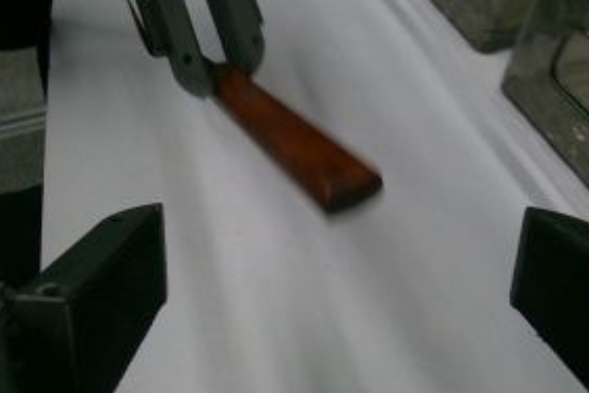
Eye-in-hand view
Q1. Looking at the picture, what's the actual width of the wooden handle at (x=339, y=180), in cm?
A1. 1.5 cm

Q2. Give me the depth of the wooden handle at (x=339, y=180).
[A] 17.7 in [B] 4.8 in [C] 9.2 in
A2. B

